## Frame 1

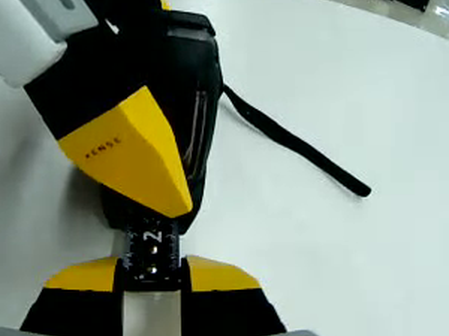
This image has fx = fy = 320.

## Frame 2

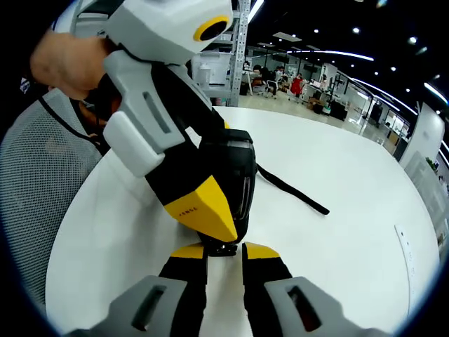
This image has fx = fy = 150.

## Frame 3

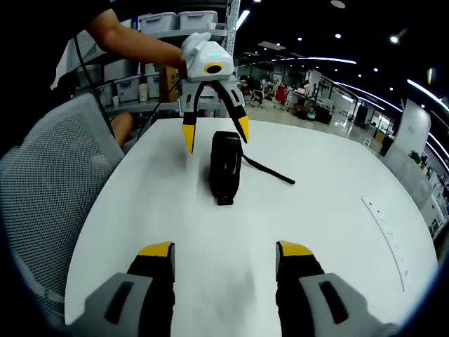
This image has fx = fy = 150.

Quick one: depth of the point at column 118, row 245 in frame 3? About 14.2 centimeters.
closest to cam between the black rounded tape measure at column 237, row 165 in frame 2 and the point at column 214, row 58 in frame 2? The black rounded tape measure at column 237, row 165 in frame 2, by the look of it.
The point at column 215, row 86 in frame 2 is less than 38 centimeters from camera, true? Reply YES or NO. NO
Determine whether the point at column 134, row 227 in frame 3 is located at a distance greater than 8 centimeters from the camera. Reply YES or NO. YES
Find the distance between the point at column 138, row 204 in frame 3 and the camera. It's about 20.4 centimeters away.
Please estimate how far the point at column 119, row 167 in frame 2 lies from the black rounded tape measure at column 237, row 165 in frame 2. My estimate is 21.4 centimeters.
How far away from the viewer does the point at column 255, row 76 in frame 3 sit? 471.9 centimeters.
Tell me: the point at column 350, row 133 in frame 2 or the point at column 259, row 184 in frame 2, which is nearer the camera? Should be the point at column 259, row 184 in frame 2.
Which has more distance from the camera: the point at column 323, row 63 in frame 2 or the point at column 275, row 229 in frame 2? That's the point at column 323, row 63 in frame 2.
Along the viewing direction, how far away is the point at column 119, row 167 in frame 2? The camera is 20.2 centimeters from the point at column 119, row 167 in frame 2.
